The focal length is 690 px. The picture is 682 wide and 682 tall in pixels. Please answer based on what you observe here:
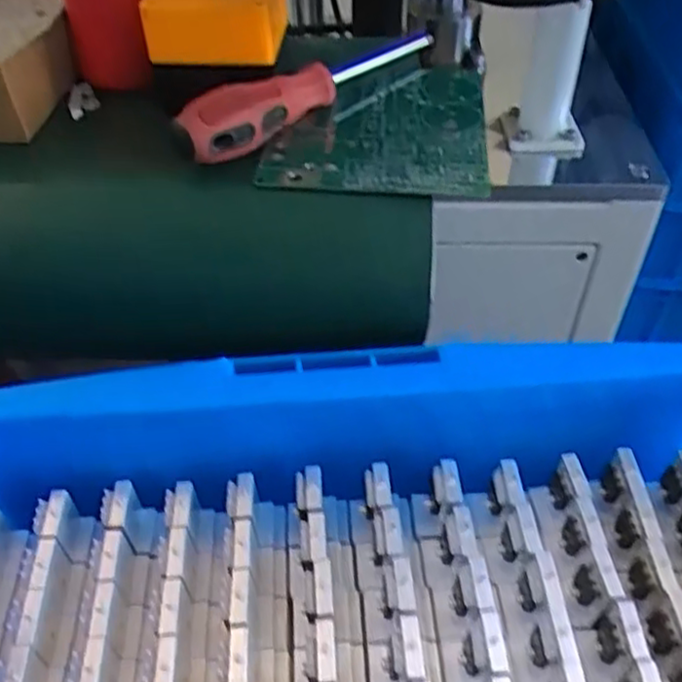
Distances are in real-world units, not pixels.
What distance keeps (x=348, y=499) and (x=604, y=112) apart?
44.6 centimetres

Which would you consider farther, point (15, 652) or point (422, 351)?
point (422, 351)

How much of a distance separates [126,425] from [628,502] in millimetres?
254

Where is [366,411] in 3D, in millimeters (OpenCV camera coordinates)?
(13, 36, 352)

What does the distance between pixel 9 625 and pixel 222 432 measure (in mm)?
125

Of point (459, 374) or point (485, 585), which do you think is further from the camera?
point (459, 374)

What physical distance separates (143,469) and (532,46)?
454 mm

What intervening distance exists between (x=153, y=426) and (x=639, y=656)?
0.793ft

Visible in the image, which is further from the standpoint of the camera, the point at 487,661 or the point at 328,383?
the point at 328,383

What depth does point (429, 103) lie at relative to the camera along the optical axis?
42.9cm

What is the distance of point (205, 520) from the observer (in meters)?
0.367

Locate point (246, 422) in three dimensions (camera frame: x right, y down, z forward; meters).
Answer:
(-0.047, 0.041, 0.349)

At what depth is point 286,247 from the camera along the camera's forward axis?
41.2 cm

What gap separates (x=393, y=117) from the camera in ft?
1.382

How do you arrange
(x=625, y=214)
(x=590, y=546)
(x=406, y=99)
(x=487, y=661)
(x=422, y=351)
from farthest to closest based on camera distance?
(x=625, y=214), (x=406, y=99), (x=422, y=351), (x=590, y=546), (x=487, y=661)

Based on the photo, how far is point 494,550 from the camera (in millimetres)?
362

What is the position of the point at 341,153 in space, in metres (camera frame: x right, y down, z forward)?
(0.000, -0.105, 0.390)

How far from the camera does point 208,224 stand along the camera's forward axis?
1.302 ft

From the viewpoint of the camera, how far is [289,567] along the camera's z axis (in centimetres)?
35.3

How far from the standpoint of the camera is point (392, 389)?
0.345 m

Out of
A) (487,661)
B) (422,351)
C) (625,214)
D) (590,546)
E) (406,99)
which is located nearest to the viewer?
(487,661)

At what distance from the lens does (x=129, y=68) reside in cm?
44.0

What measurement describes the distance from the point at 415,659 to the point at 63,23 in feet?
1.348
